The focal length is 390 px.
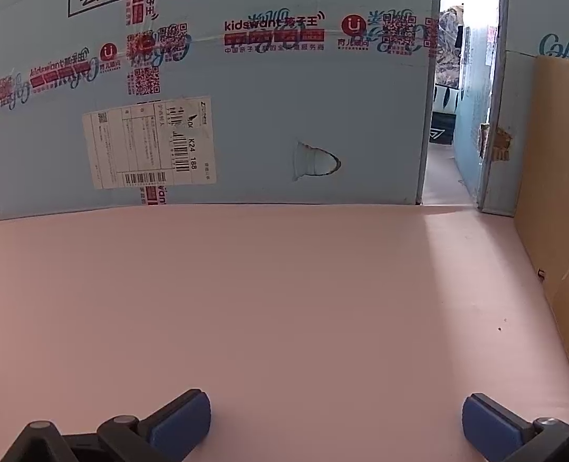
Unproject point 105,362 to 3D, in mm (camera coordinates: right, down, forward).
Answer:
(-93, 62, 180)

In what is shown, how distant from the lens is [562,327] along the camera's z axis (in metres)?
0.165

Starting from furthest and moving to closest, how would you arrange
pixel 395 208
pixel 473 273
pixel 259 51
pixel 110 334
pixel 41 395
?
pixel 395 208, pixel 259 51, pixel 473 273, pixel 110 334, pixel 41 395

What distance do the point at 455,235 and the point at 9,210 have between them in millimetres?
460

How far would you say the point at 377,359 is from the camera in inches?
6.66

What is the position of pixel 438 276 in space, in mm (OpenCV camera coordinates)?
(93, 26, 226)

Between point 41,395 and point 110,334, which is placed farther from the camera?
point 110,334

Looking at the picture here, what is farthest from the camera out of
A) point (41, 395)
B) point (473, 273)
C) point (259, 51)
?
point (259, 51)

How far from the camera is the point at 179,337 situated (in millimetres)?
194

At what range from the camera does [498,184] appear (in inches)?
11.46

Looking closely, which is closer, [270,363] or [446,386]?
[446,386]

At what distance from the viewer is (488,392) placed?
0.471ft

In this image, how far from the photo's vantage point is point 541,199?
22.6cm

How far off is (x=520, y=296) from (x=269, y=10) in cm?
26.4

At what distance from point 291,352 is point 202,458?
6.7 cm

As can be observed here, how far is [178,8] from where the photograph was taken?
27.3 centimetres

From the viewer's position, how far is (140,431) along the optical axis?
0.286 feet

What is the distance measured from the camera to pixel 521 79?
248 mm

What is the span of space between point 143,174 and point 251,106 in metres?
0.116

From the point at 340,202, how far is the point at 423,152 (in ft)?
0.261

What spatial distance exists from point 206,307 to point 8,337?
13.7 centimetres

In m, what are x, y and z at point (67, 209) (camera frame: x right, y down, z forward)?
(-0.227, -0.032, 0.369)

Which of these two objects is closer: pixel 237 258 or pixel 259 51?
pixel 237 258
